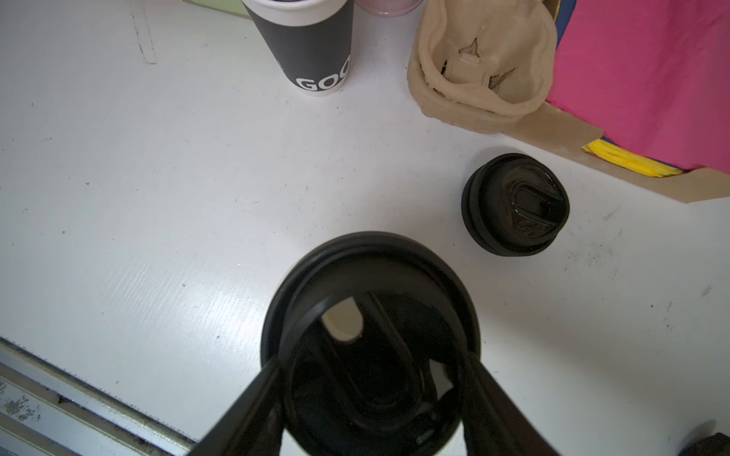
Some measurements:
Who is nearer to the camera, the spot at (276, 405) or the spot at (66, 155)?
spot at (276, 405)
Need the farther of the spot at (384, 284) and the spot at (576, 186) from the camera.
spot at (576, 186)
How far does the spot at (380, 221) lie from the point of view of this shot? Give it in cm.
24.8
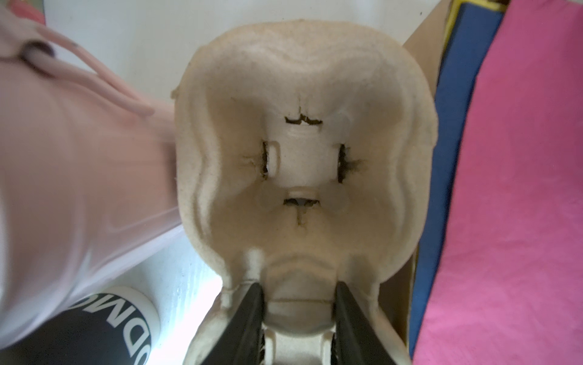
Who is nearer to the camera, the spot at (472, 88) or the spot at (243, 63)?
spot at (243, 63)
How far does the spot at (520, 283) lie from the point of view of this shot? Give it in cm.
9.6
